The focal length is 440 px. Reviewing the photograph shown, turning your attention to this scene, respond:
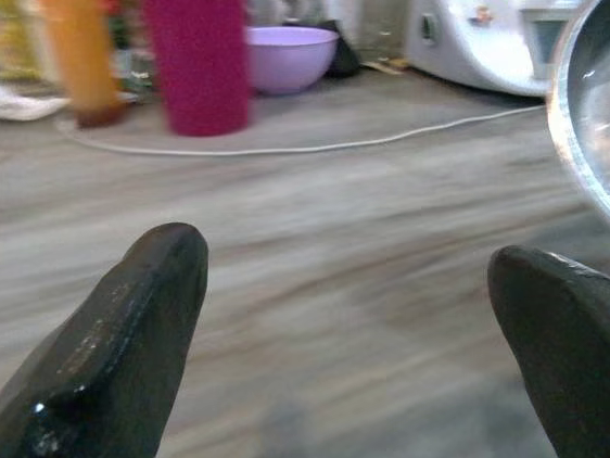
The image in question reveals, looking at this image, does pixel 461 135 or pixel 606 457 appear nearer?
pixel 606 457

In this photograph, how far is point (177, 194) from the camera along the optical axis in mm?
307

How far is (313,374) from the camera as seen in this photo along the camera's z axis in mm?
175

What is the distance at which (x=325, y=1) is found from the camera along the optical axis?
586 mm

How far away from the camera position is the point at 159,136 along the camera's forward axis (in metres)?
0.403

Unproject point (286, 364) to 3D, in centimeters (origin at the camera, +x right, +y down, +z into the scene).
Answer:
(-0.8, 5.5, 18.0)

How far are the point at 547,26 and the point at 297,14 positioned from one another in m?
0.308

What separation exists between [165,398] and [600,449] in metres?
0.070

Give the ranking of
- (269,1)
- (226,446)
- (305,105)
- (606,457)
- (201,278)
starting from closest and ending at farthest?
(606,457) < (201,278) < (226,446) < (305,105) < (269,1)

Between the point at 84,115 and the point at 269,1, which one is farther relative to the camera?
the point at 269,1

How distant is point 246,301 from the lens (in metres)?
0.212

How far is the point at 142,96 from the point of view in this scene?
1.592ft

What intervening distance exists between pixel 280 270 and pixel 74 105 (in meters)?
0.303

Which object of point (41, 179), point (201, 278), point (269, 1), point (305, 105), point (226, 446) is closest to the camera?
point (201, 278)

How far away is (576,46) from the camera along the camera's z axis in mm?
156

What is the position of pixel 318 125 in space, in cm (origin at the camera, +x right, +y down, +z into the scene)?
(1.3, -9.9, 42.3)

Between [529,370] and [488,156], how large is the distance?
12.07 inches

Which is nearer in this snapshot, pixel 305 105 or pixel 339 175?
pixel 339 175

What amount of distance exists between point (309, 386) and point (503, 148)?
296 millimetres

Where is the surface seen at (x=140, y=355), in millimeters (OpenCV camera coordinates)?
(-24, 19, 67)

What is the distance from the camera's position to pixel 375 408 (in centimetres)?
16.2

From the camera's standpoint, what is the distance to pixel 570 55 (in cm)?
15.1

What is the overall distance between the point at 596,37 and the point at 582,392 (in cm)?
15.8
